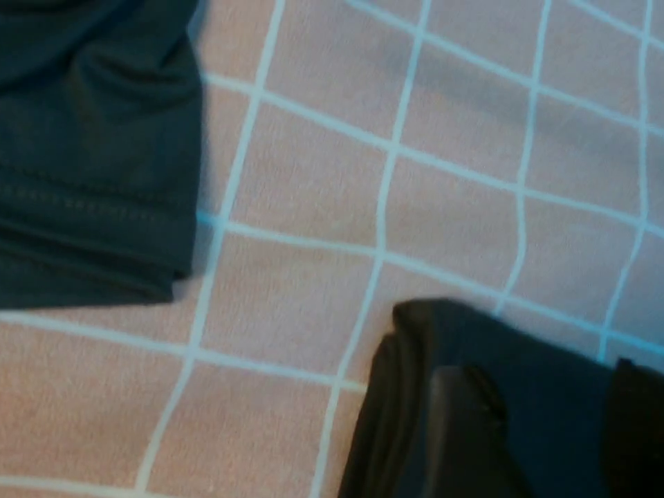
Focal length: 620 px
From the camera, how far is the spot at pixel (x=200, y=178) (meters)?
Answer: 0.169m
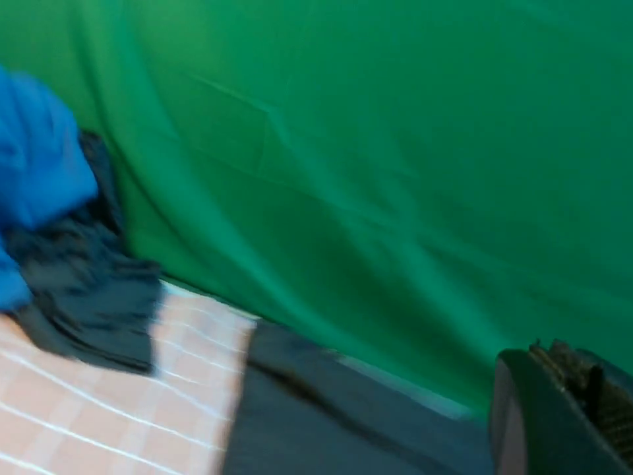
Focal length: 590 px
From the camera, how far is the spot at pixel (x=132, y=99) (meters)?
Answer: 0.614m
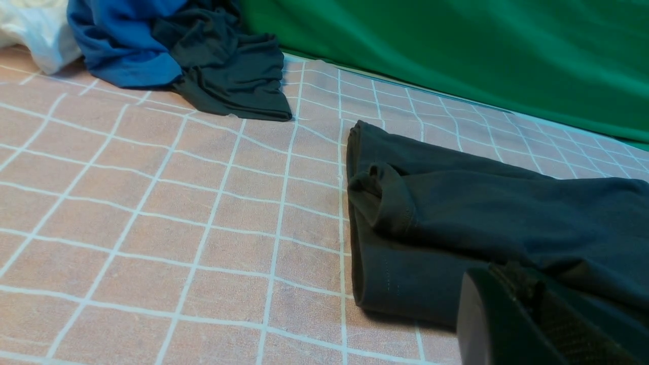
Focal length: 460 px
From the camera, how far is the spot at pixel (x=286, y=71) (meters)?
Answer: 0.567m
